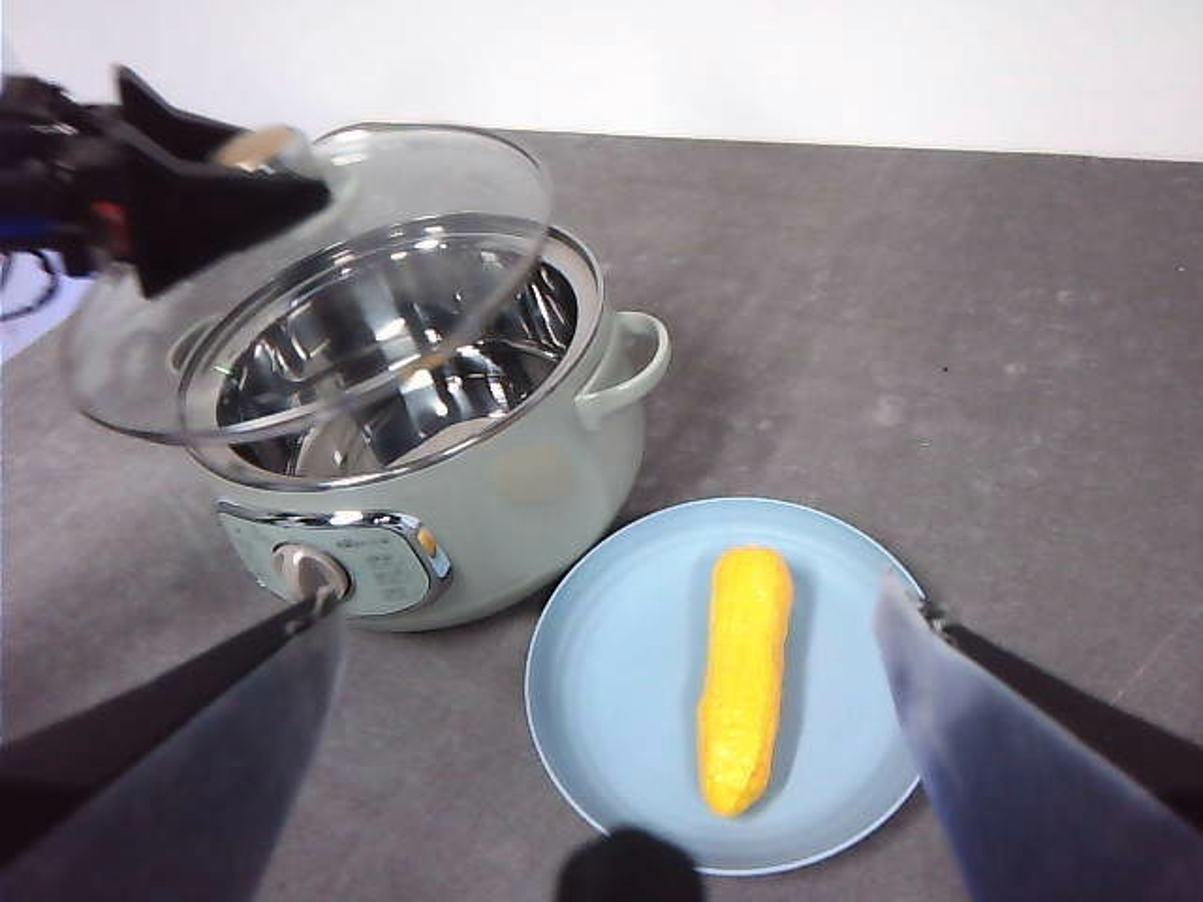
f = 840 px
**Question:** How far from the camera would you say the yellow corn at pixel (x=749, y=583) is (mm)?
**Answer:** 411

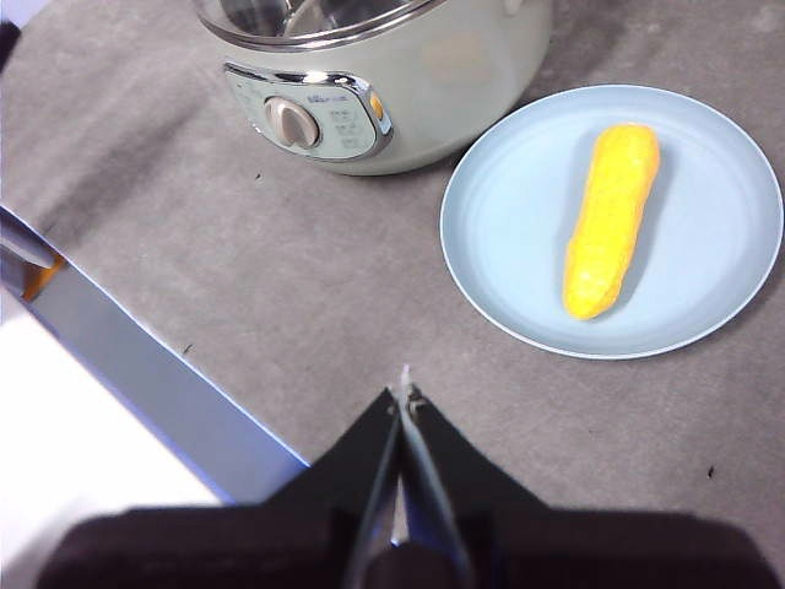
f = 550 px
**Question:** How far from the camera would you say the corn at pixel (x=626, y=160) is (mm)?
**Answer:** 335

